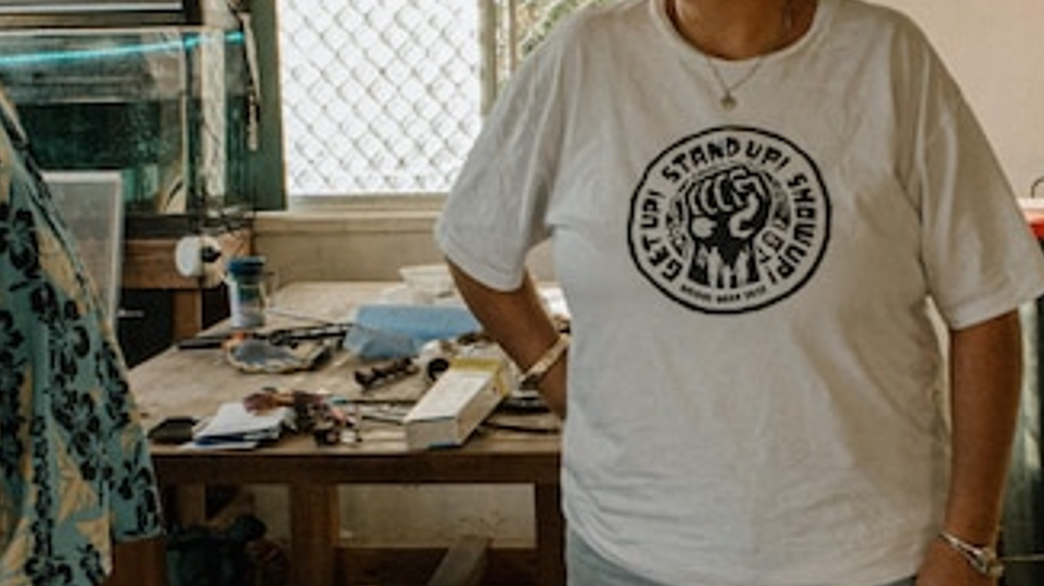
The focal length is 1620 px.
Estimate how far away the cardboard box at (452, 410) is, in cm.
272.5
